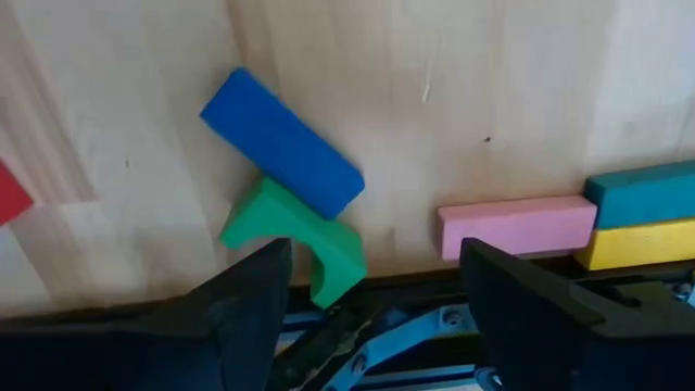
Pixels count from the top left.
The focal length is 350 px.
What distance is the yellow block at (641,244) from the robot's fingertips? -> About 6.3 in from the yellow block at (641,244).
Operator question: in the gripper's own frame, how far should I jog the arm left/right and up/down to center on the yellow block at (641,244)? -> The in-plane displacement from the gripper axis to the yellow block at (641,244) amounts to 5.6 in to the right and 1.3 in down.
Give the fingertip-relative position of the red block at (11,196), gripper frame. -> I'd say 6.3 in to the left, 0.1 in up and 1.9 in forward.
